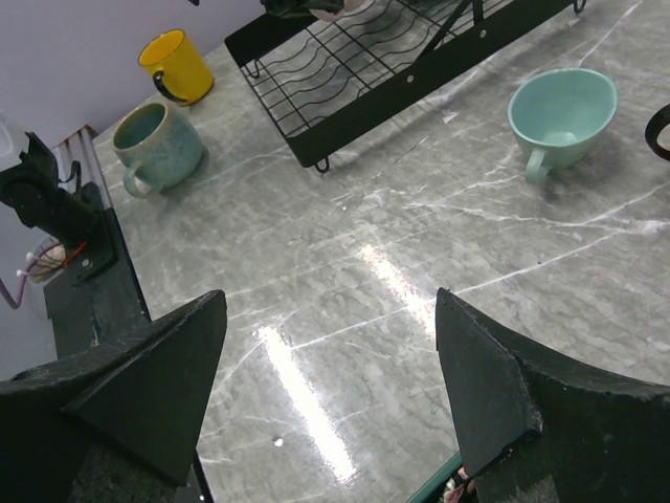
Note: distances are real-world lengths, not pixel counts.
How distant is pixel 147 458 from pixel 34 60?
0.840 metres

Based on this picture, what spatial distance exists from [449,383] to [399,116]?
1.425 ft

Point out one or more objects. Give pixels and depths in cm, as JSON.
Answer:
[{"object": "yellow mug", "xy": [177, 65], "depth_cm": 63.8}]

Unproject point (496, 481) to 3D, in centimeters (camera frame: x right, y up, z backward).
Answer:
(3.3, -5.0, -8.7)

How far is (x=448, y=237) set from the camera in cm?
39.9

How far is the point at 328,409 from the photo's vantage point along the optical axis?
354mm

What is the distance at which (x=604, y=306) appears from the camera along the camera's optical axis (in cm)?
32.1

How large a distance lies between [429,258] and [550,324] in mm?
119

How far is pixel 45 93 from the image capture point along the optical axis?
0.718m

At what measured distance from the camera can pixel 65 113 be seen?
0.753m

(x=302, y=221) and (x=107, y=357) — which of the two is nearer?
(x=107, y=357)

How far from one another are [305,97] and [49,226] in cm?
38.7

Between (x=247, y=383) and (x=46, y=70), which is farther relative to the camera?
(x=46, y=70)

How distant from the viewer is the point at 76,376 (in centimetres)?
7.2

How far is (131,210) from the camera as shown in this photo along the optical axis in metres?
0.601

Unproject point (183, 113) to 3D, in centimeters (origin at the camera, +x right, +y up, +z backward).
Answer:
(-26.8, 22.8, -68.6)

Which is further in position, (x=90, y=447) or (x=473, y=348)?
(x=473, y=348)

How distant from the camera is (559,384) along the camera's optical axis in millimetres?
65
